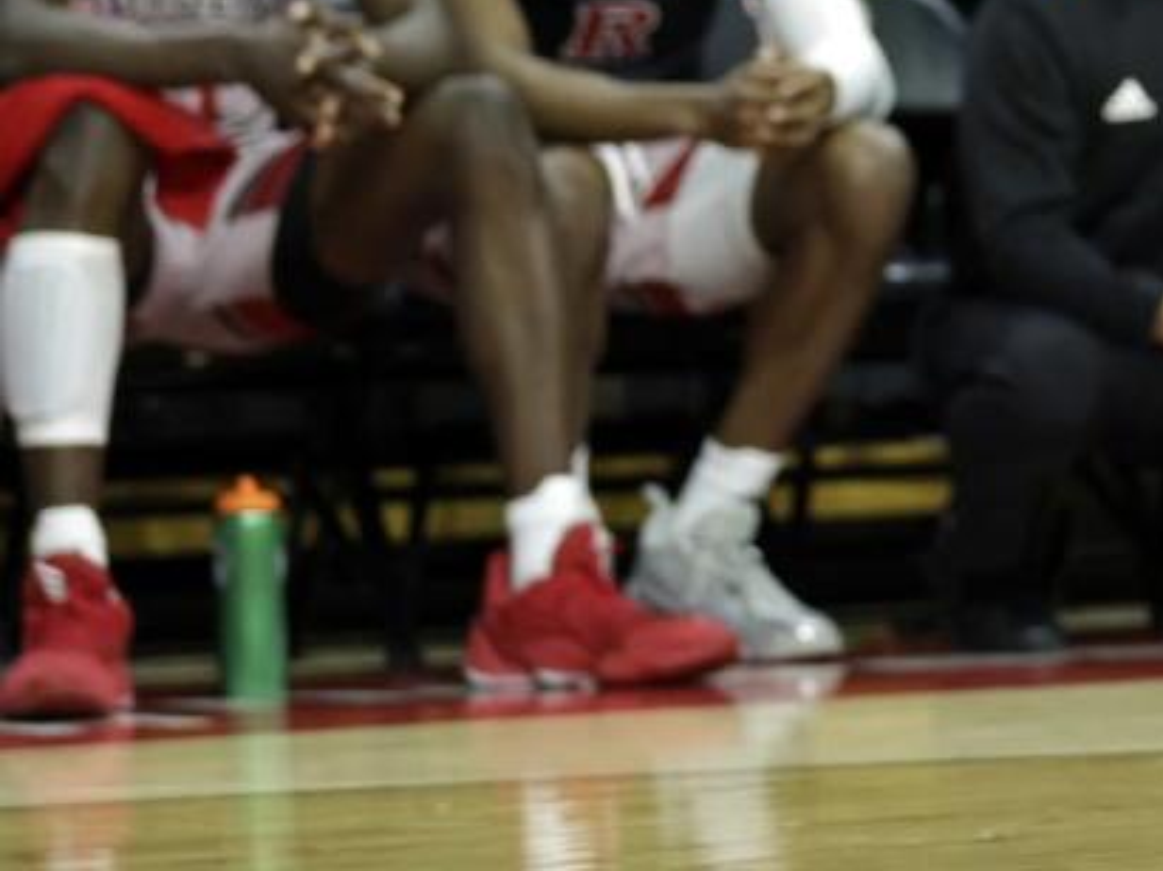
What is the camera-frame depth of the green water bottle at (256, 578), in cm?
1364.8
